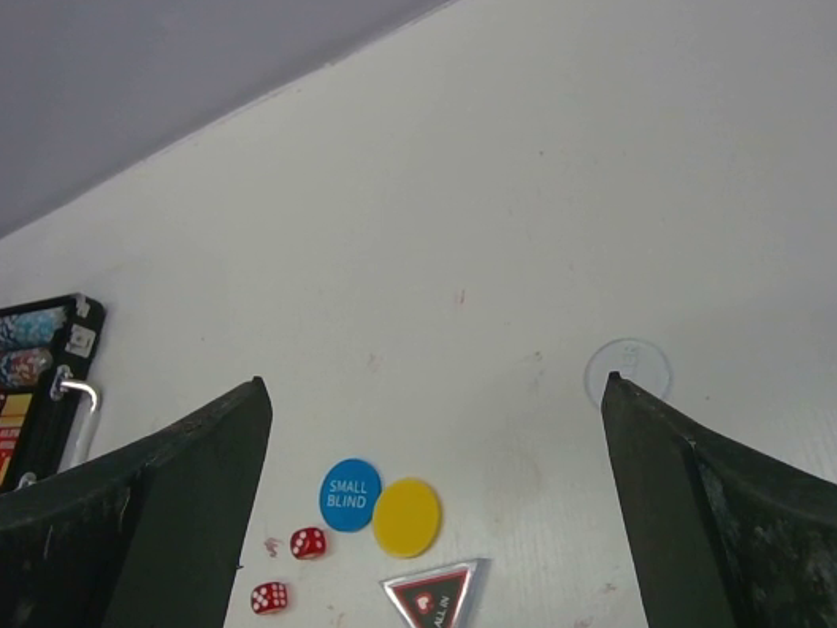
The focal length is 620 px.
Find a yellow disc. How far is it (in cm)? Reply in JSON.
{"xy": [409, 511], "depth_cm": 40.7}
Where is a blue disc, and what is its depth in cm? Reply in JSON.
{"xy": [352, 484], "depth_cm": 43.5}
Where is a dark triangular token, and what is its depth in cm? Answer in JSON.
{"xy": [433, 601], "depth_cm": 37.2}
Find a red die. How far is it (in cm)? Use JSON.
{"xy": [306, 539], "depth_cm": 43.0}
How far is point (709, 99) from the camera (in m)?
0.428
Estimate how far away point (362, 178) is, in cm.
56.0
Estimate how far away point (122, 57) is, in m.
0.631
